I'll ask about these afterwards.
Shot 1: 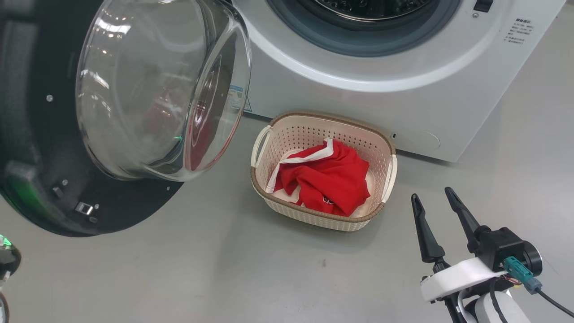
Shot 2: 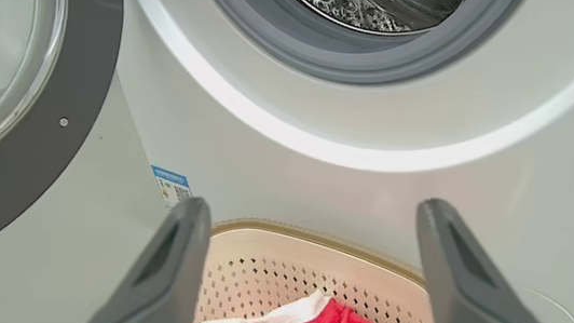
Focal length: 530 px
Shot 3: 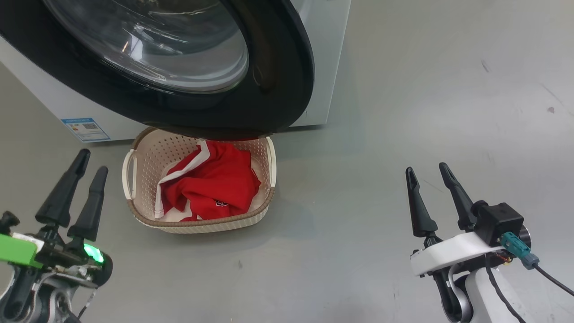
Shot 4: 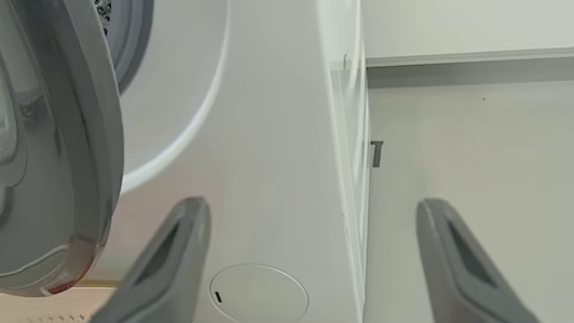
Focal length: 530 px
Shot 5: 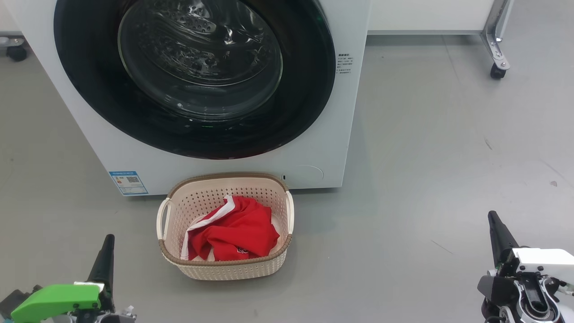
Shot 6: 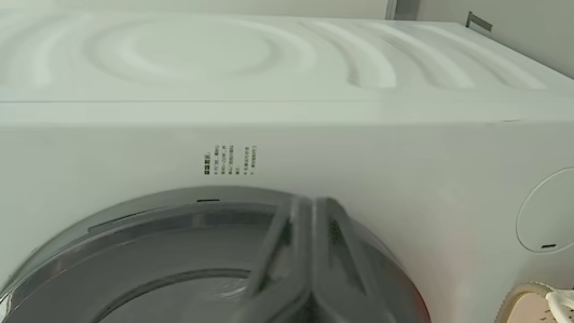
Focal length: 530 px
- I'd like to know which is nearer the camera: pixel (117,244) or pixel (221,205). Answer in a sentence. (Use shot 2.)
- Comparing pixel (117,244) and pixel (221,205), the smaller distance from the camera belongs to pixel (221,205).
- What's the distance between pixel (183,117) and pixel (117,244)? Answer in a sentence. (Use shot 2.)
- From pixel (183,117) to pixel (117,244) it is 11.9 inches.
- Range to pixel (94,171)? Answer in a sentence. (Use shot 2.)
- The range from the camera to pixel (94,171) is 39.3 inches.
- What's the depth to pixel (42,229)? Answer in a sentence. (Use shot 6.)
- The distance from the camera to pixel (42,229) is 19.4 inches.
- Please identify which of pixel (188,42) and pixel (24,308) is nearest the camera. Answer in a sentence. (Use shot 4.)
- In the comparison between pixel (188,42) and pixel (24,308), the closer to the camera is pixel (188,42).
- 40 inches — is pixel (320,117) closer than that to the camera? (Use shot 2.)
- yes
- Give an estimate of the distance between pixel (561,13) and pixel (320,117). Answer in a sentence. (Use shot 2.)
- From pixel (561,13) to pixel (320,117) it is 8.9 inches.
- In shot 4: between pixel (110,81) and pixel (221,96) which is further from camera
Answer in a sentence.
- Of pixel (110,81) and pixel (221,96), the more distant from the viewpoint is pixel (221,96).
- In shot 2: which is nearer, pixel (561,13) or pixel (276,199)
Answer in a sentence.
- Comparing pixel (561,13) and pixel (276,199), the smaller distance from the camera belongs to pixel (561,13).
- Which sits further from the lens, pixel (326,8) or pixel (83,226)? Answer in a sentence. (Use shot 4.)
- Ranking pixel (83,226) and pixel (326,8) by depth, the farther comes out as pixel (326,8).
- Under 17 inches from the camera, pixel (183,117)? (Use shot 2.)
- no
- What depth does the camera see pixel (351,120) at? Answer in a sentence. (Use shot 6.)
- Along the camera's viewing axis, pixel (351,120) is 19.0 inches out.
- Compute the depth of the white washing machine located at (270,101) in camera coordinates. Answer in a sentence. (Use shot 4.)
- The z-distance from the camera to the white washing machine located at (270,101) is 17.5 inches.
